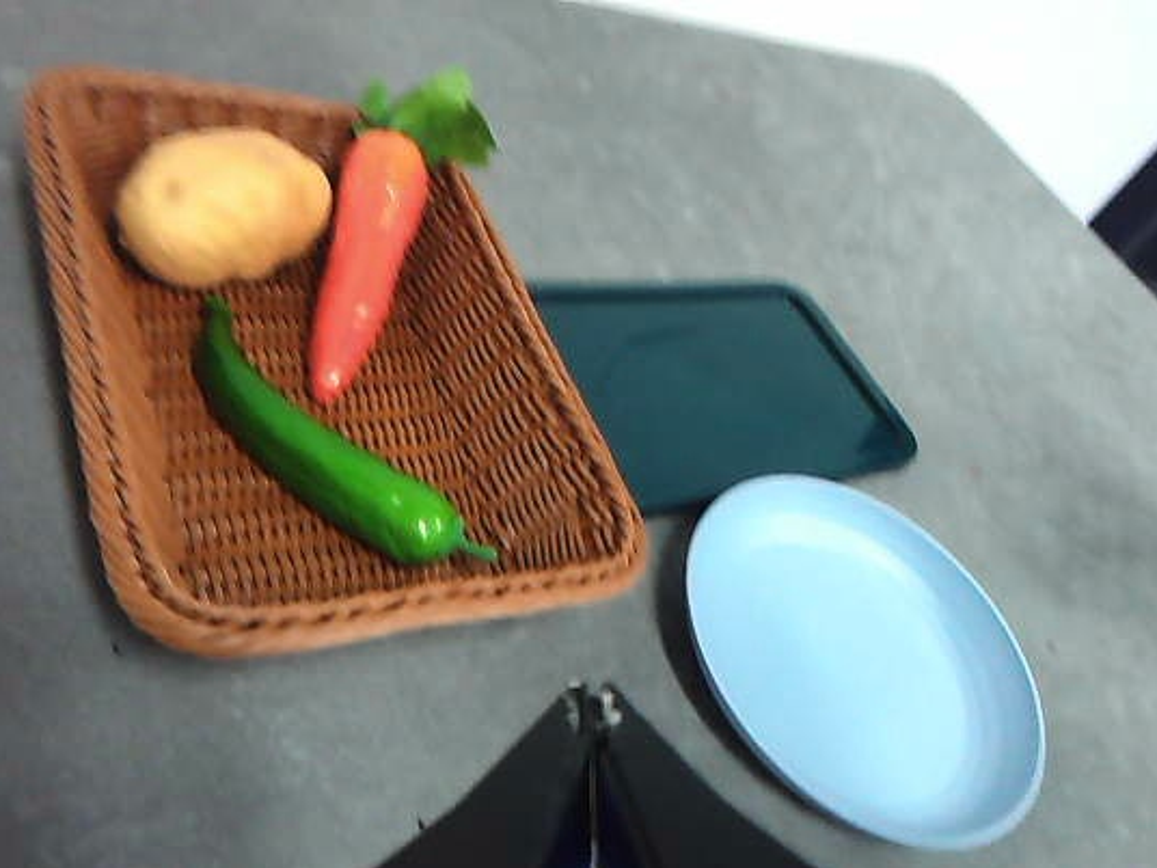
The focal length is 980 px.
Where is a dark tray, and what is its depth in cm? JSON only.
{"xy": [717, 389], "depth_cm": 57.0}
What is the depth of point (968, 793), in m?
0.462
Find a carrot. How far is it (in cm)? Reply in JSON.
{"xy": [363, 253], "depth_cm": 43.9}
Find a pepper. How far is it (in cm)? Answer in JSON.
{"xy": [322, 458], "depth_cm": 37.9}
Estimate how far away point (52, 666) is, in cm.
32.6
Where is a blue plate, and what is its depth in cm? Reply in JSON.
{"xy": [862, 655], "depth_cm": 49.6}
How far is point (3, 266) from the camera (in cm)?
41.3
